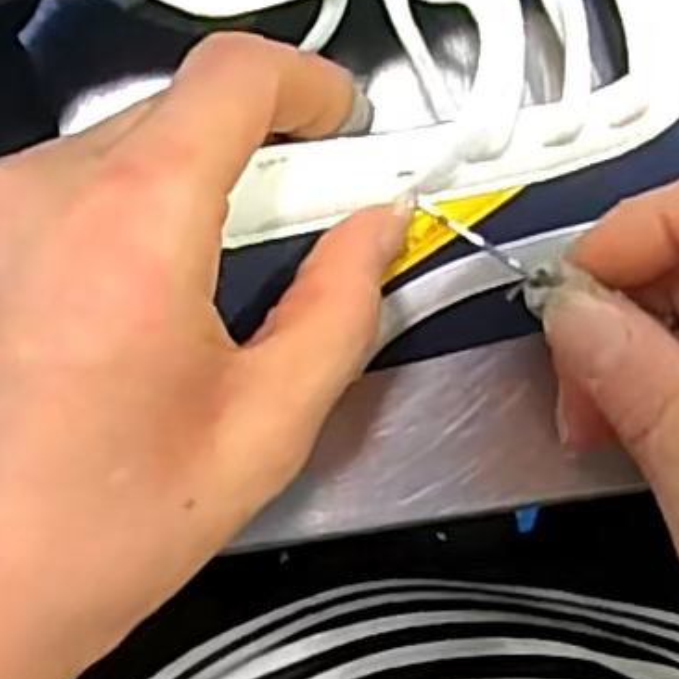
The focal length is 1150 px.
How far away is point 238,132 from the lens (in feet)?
0.62

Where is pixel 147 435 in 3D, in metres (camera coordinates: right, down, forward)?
(-0.031, 0.016, 0.186)

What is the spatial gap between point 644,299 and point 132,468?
0.350ft

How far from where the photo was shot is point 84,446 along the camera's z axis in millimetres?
182

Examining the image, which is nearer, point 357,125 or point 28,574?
point 28,574

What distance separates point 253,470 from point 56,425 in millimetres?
36

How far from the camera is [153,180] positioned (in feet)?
0.59

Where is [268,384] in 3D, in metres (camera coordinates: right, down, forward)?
(-0.013, 0.008, 0.201)

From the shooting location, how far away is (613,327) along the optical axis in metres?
0.21

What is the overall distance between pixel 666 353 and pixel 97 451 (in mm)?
101

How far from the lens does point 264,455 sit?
0.20m

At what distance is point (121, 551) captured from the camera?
0.19 meters

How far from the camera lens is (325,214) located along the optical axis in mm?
234

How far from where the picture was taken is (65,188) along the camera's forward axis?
0.18 m

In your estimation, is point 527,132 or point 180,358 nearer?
point 180,358

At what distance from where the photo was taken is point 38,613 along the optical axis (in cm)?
18.5

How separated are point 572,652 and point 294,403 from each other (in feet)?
0.61

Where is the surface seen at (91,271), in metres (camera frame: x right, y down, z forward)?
(-0.038, -0.010, 0.175)

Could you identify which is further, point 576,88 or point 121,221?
point 576,88

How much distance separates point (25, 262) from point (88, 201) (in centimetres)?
1.4
